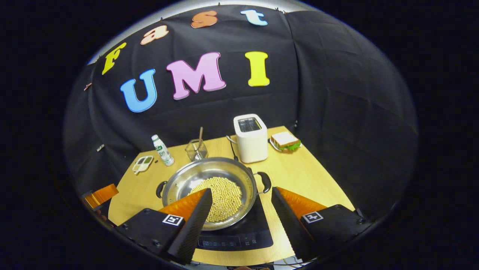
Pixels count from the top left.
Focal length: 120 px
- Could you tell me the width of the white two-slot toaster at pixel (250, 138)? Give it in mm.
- The real width of the white two-slot toaster at pixel (250, 138) is roughly 120 mm.
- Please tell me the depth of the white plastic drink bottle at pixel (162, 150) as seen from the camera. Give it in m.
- From the lens, the white plastic drink bottle at pixel (162, 150) is about 0.533 m away.
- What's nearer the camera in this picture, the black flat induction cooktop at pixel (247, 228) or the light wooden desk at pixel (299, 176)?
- Between the black flat induction cooktop at pixel (247, 228) and the light wooden desk at pixel (299, 176), the one that comes first in depth is the black flat induction cooktop.
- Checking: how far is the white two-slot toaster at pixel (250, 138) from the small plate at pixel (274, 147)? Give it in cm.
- The distance separating the white two-slot toaster at pixel (250, 138) and the small plate at pixel (274, 147) is roughly 18.0 cm.
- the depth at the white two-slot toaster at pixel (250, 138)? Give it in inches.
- Measured from the camera, the white two-slot toaster at pixel (250, 138) is 17.3 in away.
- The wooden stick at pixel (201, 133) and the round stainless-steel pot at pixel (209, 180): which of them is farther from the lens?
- Of the wooden stick at pixel (201, 133) and the round stainless-steel pot at pixel (209, 180), the one sitting further away is the wooden stick.
